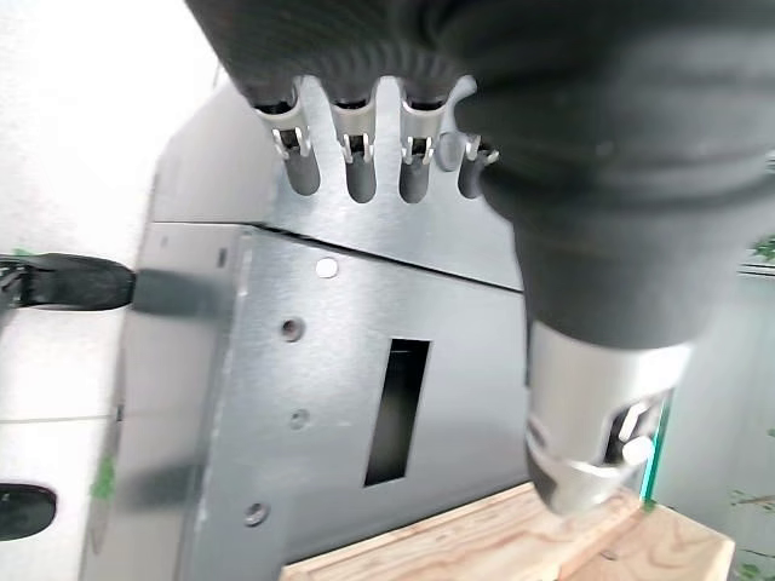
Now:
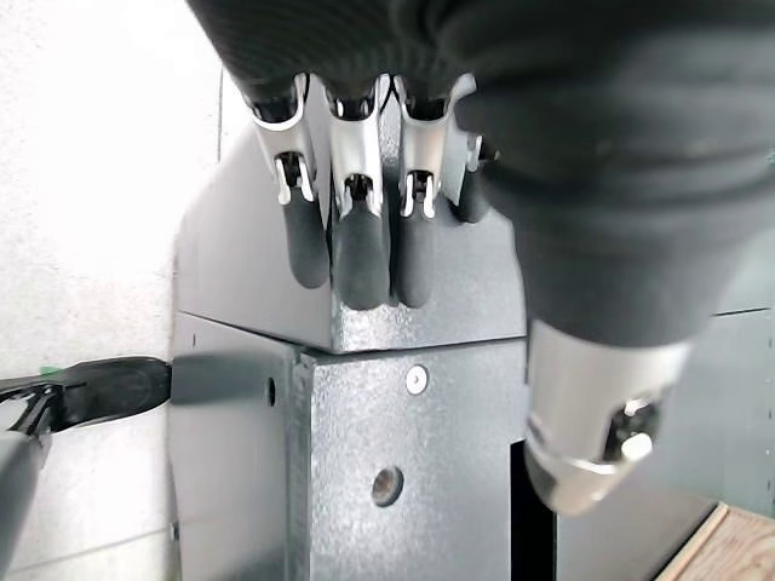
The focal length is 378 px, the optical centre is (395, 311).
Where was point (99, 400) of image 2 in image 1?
[66, 288]
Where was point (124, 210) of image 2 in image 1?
[115, 119]
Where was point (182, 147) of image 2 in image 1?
[180, 73]
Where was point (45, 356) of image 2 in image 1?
[21, 238]
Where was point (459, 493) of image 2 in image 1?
[346, 357]
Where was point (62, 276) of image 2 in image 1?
[48, 169]
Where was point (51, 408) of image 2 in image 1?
[22, 282]
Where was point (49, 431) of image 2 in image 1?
[16, 300]
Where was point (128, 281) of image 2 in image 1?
[109, 187]
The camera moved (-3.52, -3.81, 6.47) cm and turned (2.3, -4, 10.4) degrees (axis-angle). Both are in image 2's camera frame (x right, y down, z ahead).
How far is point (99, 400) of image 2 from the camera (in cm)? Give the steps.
Same point in image 1: (66, 288)
Lens distortion: small
With the camera's turn undone = (66, 288) rotated by (-2.3, 4, -10.4) degrees = (112, 358)
Parallax in y = 358 − 400 = -42 px
Pixels from centre = 358 − 311 = 47 px
Depth = (focal length × move down − pixels from centre × move ahead) ÷ parallax = (378 × (-3.81) − 47 × 6.47) ÷ (-42) = (-1440.18 − 304.09) ÷ (-42) = -1744.27 ÷ (-42) = 41.5 cm
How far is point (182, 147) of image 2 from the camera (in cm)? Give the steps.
Same point in image 1: (180, 73)
Lens distortion: small
With the camera's turn undone = (180, 73) rotated by (-2.3, 4, -10.4) degrees = (182, 140)
Parallax in y = 140 − 147 = -7 px, too small to triangulate
Depth by eye ≈ 48.2 cm
